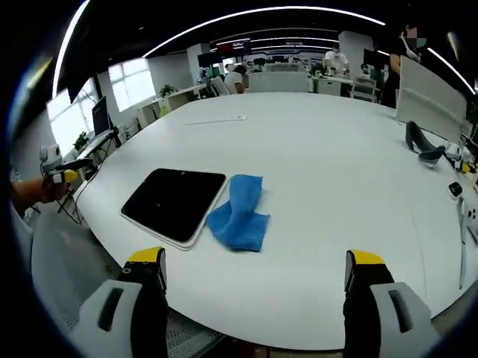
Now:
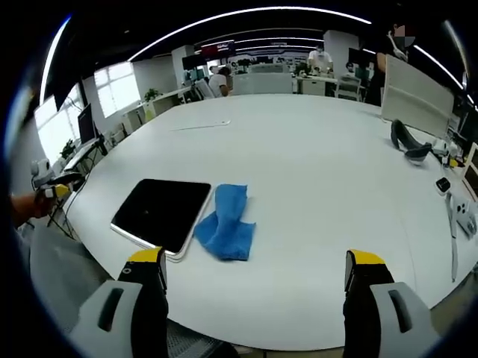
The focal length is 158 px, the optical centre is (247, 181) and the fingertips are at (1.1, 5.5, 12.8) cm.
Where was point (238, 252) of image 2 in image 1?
[251, 243]
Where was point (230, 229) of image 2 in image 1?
[243, 219]
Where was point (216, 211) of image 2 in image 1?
[230, 201]
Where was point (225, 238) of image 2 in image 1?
[238, 228]
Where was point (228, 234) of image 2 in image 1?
[242, 224]
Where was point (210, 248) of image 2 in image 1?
[222, 238]
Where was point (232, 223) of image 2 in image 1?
[246, 213]
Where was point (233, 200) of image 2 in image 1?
[248, 190]
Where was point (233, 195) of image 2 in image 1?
[248, 186]
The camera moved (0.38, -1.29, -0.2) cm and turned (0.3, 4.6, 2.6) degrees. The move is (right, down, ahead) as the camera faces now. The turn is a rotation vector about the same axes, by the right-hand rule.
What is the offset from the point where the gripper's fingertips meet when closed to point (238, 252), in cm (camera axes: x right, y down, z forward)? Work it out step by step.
Match in image 1: (251, 243)
Lens distortion: small
Without the rotation = (251, 243) rotated by (-0.3, -4.6, -2.6) degrees = (241, 244)
Parallax in y = 244 − 252 = -8 px, too small to triangulate
Depth ≈ 19.0 cm
Right of the camera ≈ -1.1 cm
Down from the camera ≈ 9.2 cm
From the fingertips = (right, down, depth) − fingertips = (-1.1, 9.2, 19.0) − (1.1, 5.5, 12.8) = (-2.2, 3.7, 6.2) cm
Would the fingertips close on that exact spot? no
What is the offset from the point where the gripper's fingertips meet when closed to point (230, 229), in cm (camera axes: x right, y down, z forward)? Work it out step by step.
Match in image 1: (243, 219)
Lens distortion: small
Without the rotation = (243, 219) rotated by (-0.3, -4.6, -2.6) degrees = (232, 220)
Parallax in y = 220 − 229 = -9 px, too small to triangulate
Depth ≈ 21.2 cm
Right of the camera ≈ -2.3 cm
Down from the camera ≈ 6.7 cm
From the fingertips = (right, down, depth) − fingertips = (-2.3, 6.7, 21.2) − (1.1, 5.5, 12.8) = (-3.4, 1.2, 8.4) cm
Would the fingertips close on that exact spot? no
